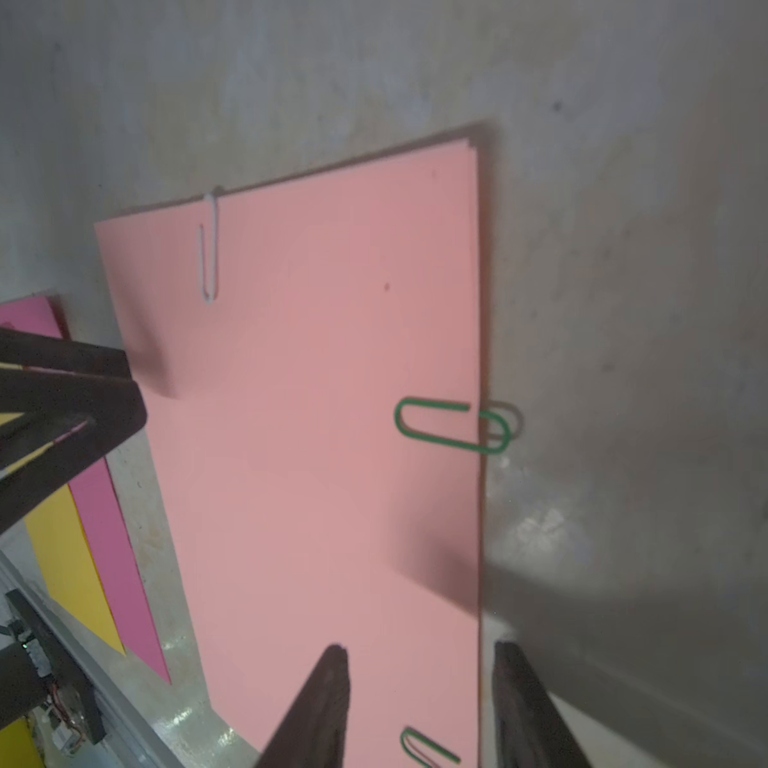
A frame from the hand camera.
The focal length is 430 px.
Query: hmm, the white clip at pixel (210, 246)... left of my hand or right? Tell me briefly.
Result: Pretty sure it's left.
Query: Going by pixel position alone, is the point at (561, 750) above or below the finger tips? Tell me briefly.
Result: The point at (561, 750) appears below the finger tips in the image.
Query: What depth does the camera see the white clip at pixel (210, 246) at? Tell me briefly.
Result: 5 in from the camera.
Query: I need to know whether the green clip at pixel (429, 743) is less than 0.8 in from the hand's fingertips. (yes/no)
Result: No
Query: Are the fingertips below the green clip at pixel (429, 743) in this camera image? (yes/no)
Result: No.
